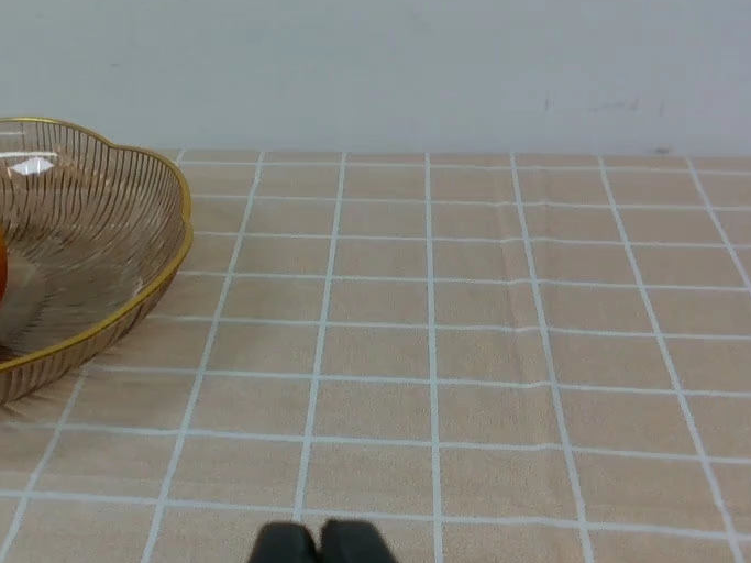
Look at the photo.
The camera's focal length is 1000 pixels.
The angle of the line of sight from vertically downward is 58 deg.
